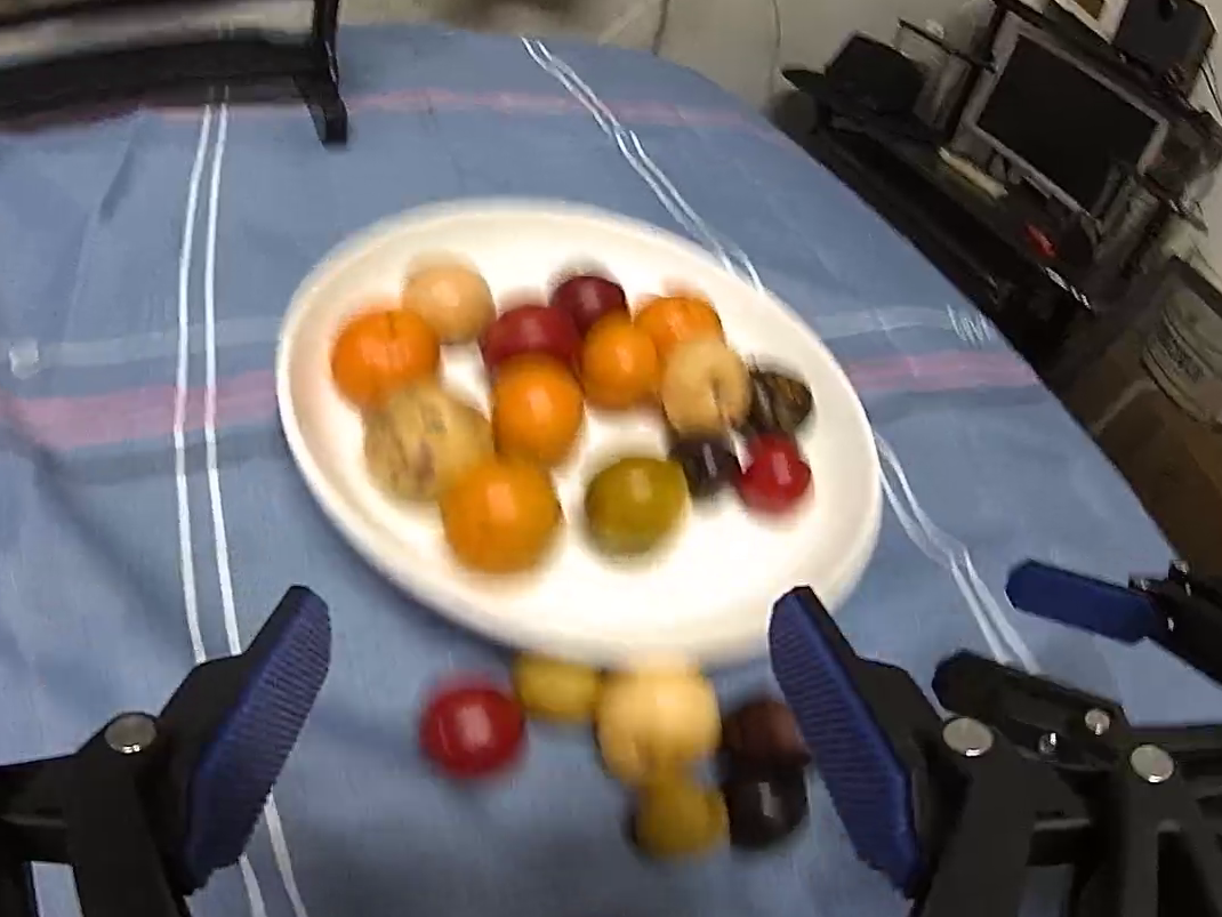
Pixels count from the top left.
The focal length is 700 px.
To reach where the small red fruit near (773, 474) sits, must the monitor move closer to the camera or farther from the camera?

Closer

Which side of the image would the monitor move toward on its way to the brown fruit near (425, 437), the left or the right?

Left

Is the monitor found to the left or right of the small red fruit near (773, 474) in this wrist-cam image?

Right

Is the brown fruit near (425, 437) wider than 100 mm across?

No

